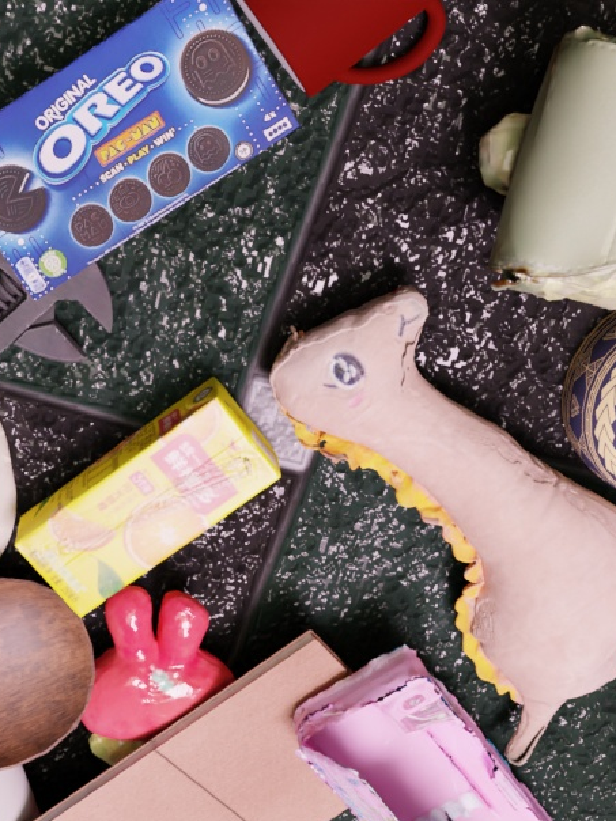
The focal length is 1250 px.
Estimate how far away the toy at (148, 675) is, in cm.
70.3
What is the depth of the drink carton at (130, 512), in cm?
65.7
